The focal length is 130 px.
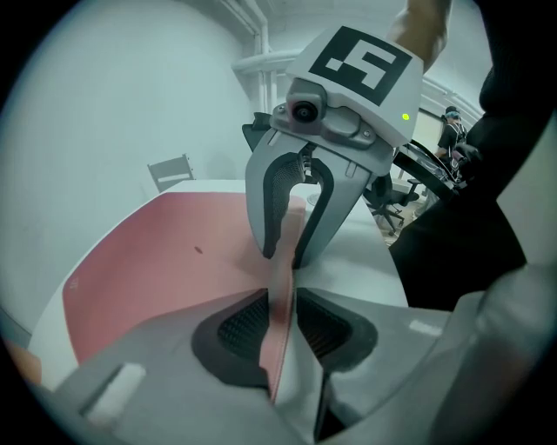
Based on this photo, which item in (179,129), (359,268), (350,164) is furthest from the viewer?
(179,129)

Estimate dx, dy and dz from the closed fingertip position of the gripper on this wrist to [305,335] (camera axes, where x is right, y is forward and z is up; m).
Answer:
(0.010, -0.041, -0.022)

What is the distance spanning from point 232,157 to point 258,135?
83.2 cm

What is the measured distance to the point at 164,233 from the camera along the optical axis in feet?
0.613

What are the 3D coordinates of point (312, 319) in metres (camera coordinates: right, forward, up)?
(0.019, 0.063, -0.056)

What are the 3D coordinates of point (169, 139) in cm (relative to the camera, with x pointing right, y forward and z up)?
(-95.9, 83.3, 72.2)

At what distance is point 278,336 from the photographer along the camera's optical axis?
8.1cm

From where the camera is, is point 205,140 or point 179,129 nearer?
point 179,129

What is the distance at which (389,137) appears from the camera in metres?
0.082

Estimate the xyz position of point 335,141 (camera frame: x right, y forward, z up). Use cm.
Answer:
(5.1, 10.1, 7.2)

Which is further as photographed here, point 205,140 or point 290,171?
point 205,140

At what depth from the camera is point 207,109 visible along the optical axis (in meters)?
1.099

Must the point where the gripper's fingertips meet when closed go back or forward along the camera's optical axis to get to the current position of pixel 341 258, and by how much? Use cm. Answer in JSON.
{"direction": "forward", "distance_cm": 3.2}

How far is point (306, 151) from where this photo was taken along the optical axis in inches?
4.49

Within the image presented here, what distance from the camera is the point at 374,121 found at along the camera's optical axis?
77 millimetres

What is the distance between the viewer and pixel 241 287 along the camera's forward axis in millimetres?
110

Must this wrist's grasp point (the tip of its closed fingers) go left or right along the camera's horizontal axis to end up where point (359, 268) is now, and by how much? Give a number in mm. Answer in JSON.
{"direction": "right", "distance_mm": 81}

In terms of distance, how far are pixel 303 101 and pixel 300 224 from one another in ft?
0.492

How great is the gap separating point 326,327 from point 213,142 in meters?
1.814

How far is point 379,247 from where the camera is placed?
149 millimetres

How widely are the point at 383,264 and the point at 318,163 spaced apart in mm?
137

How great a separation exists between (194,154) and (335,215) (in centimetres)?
154.8

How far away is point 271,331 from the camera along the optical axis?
0.085 metres

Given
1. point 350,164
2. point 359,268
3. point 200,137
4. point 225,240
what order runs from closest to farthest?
point 350,164 < point 359,268 < point 225,240 < point 200,137

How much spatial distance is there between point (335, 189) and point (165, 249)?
23.8cm

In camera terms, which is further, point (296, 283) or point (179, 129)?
point (179, 129)

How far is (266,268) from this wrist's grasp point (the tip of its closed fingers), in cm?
2.8
